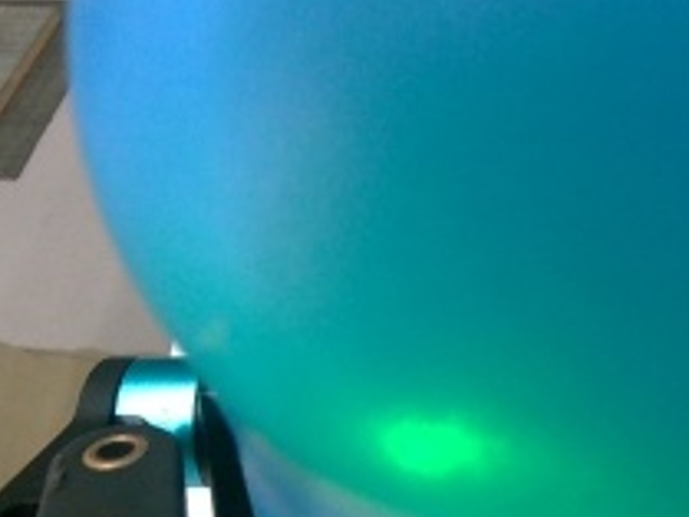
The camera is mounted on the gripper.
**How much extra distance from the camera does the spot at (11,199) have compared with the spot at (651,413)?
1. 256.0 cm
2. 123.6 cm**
2

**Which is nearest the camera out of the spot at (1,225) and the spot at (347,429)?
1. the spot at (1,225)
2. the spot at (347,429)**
2

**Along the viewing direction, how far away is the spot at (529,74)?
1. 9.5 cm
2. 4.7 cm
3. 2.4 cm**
2

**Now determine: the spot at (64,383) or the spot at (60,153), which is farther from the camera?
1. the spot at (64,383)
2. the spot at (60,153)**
2

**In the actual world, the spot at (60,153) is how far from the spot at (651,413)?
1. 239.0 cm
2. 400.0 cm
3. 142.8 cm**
3

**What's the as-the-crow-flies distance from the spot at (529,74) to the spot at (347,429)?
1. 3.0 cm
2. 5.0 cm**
1

